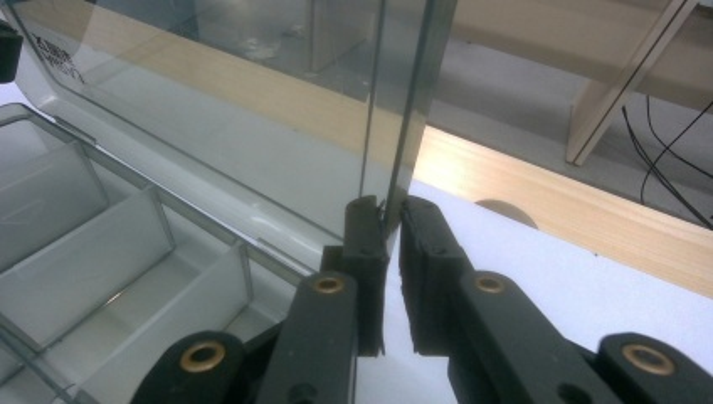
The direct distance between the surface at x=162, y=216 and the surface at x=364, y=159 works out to 10.5 cm.
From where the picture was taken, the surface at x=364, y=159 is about 10.1 cm away.
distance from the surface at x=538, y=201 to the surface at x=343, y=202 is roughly 19.8 cm
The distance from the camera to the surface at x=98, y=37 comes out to 16.1 cm.
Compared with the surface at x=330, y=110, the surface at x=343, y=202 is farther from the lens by 2.8 cm.
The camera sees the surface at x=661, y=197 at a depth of 136.2 cm.
